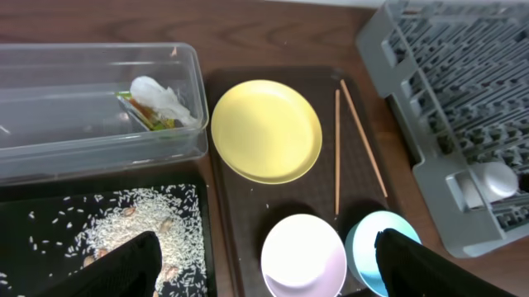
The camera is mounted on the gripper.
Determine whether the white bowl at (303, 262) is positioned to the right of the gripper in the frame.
yes
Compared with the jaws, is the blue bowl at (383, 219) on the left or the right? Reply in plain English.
I'd say right.
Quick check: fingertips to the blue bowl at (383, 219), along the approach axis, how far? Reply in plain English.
Around 255 mm forward.
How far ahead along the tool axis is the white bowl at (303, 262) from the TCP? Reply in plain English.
About 206 mm along the axis.
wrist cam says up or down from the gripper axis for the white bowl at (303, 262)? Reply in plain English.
Go down to aim at the white bowl at (303, 262).
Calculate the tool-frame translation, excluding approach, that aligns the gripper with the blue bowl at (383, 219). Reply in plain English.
To line the gripper up with the blue bowl at (383, 219) in its own frame, it should move 181 mm right and 210 mm down.
